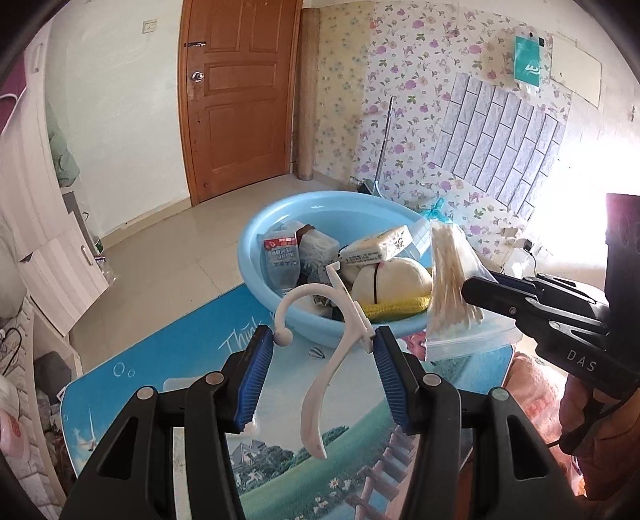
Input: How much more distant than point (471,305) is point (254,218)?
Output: 13.8 cm
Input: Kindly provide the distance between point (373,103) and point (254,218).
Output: 146.7 cm
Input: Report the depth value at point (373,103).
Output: 129.2 cm
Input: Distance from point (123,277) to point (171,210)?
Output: 60.1 cm
